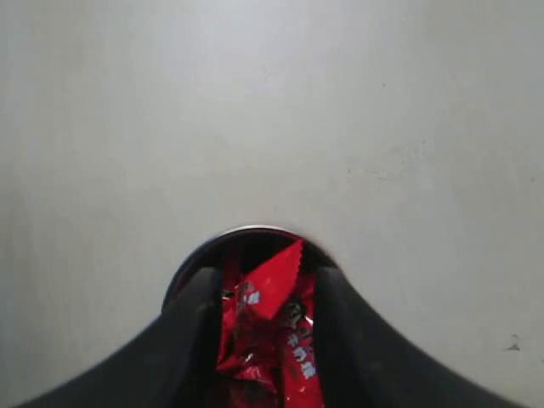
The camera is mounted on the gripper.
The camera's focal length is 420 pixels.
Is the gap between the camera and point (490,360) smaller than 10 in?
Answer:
yes
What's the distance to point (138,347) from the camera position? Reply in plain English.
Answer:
The distance between the lens and point (138,347) is 3.0 in.
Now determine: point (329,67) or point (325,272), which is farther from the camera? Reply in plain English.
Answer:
In this photo, of point (329,67) and point (325,272), the more distant one is point (329,67).
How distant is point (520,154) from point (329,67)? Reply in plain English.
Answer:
Measured point to point, point (329,67) and point (520,154) are 4.4 in apart.
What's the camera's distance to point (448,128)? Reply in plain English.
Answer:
Point (448,128) has a depth from the camera of 8.9 in.
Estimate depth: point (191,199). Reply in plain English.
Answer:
From the lens, point (191,199) is about 9.0 in away.
